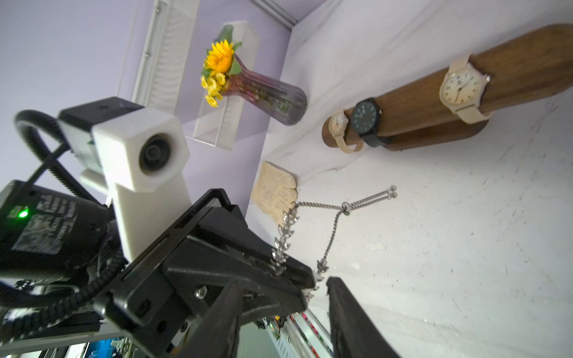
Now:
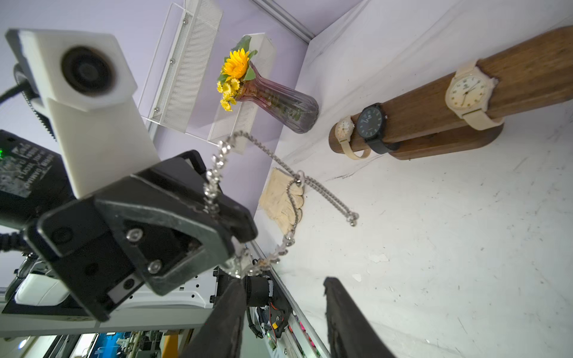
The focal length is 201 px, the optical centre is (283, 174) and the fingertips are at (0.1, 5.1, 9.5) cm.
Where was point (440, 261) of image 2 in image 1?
[434, 246]
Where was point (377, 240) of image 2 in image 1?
[374, 229]
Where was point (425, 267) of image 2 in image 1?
[420, 253]
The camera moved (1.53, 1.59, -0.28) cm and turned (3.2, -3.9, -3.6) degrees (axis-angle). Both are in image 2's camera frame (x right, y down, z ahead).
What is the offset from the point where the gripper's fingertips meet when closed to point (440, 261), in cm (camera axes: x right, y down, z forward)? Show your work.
Match in image 1: (434, 246)
Lens distortion: small
Corrected for the turn = (434, 246) rotated by (-3.2, 3.9, 3.6) degrees = (455, 274)
Shift in x = 455 - 440 = 15 px
Pixels from centre = 455 - 283 = 172 px
Depth = (focal length * move right - pixels from centre * move ahead) / shift = (201 * 1.53 - 172 * (-0.28)) / 15 = (307.53 - (-48.16)) / 15 = 355.69 / 15 = 23.7 cm
Right of the camera ≈ 18.6 cm
Down from the camera ≈ 9.5 cm
From the fingertips = (right, down, depth) - fingertips = (18.6, 9.5, 23.7) - (0.1, 5.1, 9.5) = (18.5, 4.4, 14.2) cm
Between the fingers? no
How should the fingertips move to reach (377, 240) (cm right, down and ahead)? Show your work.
Match in image 1: (374, 229)
Lens distortion: small, but non-square pixels can throw off triangulation
Estimated depth ≈ 31.0 cm
Right of the camera ≈ 14.6 cm
Down from the camera ≈ 9.4 cm
From the fingertips = (right, down, depth) - fingertips = (14.6, 9.4, 31.0) - (0.1, 5.1, 9.5) = (14.5, 4.3, 21.5) cm
Between the fingers? no
